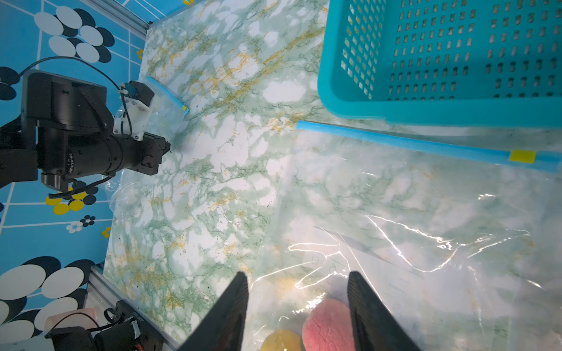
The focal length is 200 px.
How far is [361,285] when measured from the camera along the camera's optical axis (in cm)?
8.2

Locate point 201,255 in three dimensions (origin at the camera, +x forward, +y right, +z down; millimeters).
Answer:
(363, -167, 144)

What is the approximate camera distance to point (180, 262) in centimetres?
38.7

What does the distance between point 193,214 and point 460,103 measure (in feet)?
1.371

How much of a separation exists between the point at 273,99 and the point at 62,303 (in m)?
0.794

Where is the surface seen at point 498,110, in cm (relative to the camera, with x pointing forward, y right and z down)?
(12.0, 12.6, -3.5)

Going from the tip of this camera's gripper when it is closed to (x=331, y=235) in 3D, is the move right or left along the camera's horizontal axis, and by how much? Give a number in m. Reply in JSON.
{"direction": "right", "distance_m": 0.051}

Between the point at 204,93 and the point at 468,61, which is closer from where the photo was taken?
the point at 468,61

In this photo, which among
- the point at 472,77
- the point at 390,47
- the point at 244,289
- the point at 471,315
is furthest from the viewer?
the point at 390,47

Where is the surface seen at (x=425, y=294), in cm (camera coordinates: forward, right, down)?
(20.5, 13.9, 12.0)

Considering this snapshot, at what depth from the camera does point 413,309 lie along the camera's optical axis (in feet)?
0.683

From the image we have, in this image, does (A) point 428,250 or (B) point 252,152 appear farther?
(B) point 252,152

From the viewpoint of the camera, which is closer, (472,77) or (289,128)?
(472,77)

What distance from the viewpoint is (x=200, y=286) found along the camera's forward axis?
0.354 meters

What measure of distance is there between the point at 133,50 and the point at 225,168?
0.586 m

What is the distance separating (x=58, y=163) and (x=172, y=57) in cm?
36.9

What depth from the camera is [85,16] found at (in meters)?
0.533

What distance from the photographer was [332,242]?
25.5 centimetres

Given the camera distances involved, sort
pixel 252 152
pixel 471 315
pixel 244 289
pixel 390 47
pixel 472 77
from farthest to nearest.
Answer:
pixel 252 152, pixel 390 47, pixel 472 77, pixel 471 315, pixel 244 289

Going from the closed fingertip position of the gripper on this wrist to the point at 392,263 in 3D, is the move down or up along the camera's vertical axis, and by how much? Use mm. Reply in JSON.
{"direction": "down", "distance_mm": 46}

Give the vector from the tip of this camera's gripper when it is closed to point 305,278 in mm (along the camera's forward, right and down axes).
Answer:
(171, 17, 84)

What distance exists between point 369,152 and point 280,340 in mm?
247

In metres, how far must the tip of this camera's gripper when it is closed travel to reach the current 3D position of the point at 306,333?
0.163

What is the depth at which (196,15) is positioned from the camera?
47.9 cm

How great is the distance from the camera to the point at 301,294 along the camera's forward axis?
0.265 m

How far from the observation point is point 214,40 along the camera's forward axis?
0.430 metres

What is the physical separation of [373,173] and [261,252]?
0.197 metres
